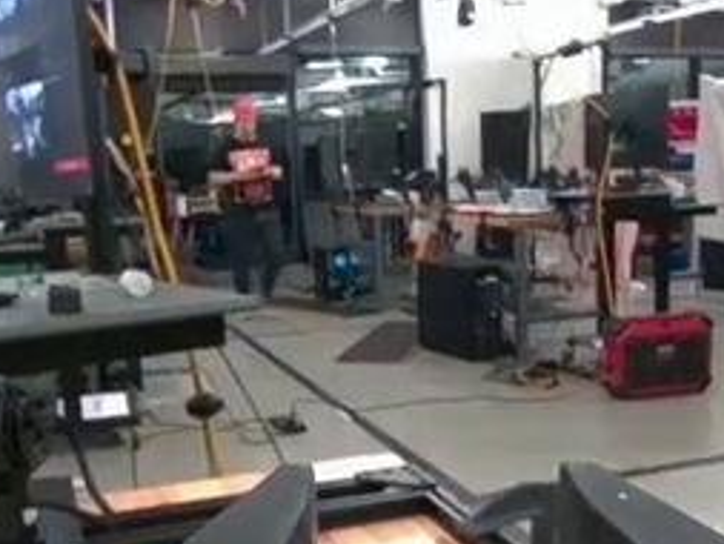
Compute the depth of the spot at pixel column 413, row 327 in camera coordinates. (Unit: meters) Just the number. 5.898
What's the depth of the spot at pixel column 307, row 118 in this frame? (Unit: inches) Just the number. 235.5
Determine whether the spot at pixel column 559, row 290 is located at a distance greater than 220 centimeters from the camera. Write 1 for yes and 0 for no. 1
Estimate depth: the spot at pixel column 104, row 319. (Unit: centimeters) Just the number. 116.5
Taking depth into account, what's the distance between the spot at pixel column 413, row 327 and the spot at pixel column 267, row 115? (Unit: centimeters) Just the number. 162.1
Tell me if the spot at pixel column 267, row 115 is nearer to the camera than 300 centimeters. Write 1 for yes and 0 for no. 0
